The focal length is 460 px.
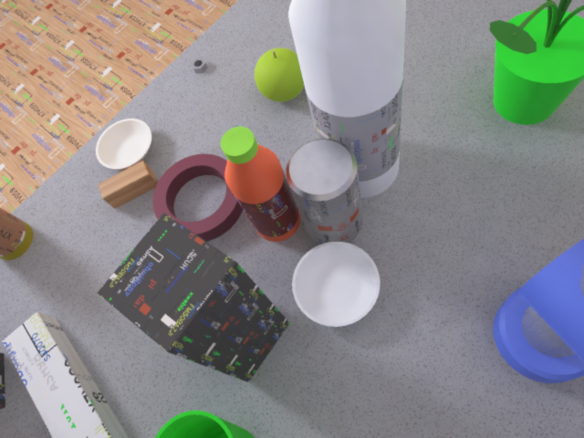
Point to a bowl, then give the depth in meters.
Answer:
[123, 144], 0.633 meters

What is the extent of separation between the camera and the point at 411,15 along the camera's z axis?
64.0cm

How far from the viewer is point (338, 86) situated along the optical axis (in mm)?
367

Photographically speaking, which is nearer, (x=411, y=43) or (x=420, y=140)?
(x=420, y=140)

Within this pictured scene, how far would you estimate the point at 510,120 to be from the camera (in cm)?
54.3

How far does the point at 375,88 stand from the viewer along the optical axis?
0.37 metres

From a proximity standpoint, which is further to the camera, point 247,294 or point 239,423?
point 239,423

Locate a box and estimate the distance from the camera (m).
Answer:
(195, 301), 0.310 m

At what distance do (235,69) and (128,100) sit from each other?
1105 millimetres

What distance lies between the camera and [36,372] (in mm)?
486

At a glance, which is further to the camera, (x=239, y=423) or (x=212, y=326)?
(x=239, y=423)

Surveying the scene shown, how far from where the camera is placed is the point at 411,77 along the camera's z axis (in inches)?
23.51

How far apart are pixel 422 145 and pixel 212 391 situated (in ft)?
1.19

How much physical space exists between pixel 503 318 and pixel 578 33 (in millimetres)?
300

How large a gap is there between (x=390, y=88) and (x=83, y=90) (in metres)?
1.59

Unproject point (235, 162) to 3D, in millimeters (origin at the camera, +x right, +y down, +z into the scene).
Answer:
(-49, -49, 404)

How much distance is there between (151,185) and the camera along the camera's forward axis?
59.1 centimetres

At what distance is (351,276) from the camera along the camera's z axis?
0.50m

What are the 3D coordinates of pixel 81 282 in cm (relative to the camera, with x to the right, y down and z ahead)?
(-25.4, 7.6, 56.0)
